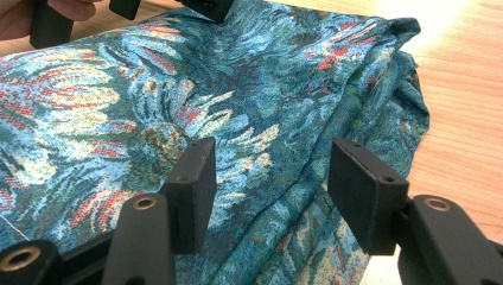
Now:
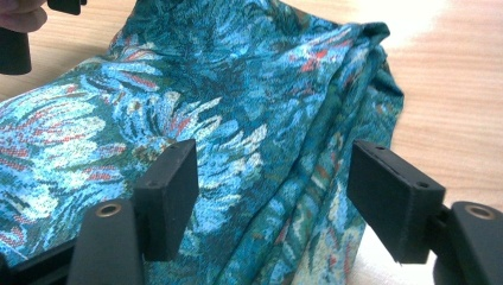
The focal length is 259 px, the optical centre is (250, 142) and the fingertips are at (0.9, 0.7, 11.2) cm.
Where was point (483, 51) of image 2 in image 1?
out of view
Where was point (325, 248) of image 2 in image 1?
[329, 268]
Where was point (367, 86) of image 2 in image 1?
[391, 96]
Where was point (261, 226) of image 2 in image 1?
[263, 229]
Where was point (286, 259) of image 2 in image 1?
[285, 270]
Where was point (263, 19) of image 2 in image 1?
[286, 19]
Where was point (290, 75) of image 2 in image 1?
[306, 73]
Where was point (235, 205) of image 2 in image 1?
[239, 203]
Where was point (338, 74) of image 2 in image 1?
[359, 74]
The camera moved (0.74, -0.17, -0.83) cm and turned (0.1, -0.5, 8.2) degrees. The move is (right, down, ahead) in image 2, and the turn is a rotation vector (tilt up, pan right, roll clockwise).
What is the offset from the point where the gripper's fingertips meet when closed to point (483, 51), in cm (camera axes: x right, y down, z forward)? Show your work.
Same point in image 1: out of view, so can't triangulate
Estimated depth ≈ 17.8 cm
Right of the camera = (x - centre x) * depth / focal length = (483 - 250) * 17.8 / 259 = 16.0 cm
Down from the camera = (y - centre y) * depth / focal length = (51 - 142) * 17.8 / 259 = -6.3 cm
Offset = (right, down, depth) - fingertips = (16.0, -6.3, 17.8) - (0.9, 0.7, 11.2) = (15.1, -7.0, 6.6) cm
Between the fingers? no
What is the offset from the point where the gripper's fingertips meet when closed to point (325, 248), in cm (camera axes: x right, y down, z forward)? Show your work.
Same point in image 1: (329, 268)
Lens distortion: small
With the camera's turn undone = (329, 268) rotated by (-0.1, 0.5, -8.2) degrees = (349, 256)
Shift in x = 349 - 325 = 24 px
Pixels from centre = 349 - 250 = 99 px
Depth = (focal length * move right - pixels from centre * move ahead) / shift = (259 * 0.74 - 99 * (-0.83)) / 24 = (191.66 - (-82.17)) / 24 = 273.83 / 24 = 11.4 cm
Right of the camera = (x - centre x) * depth / focal length = (325 - 250) * 11.4 / 259 = 3.3 cm
Down from the camera = (y - centre y) * depth / focal length = (248 - 142) * 11.4 / 259 = 4.7 cm
Offset = (right, down, depth) - fingertips = (3.3, 4.7, 11.4) - (0.9, 0.7, 11.2) = (2.4, 4.0, 0.2) cm
Between the fingers? no
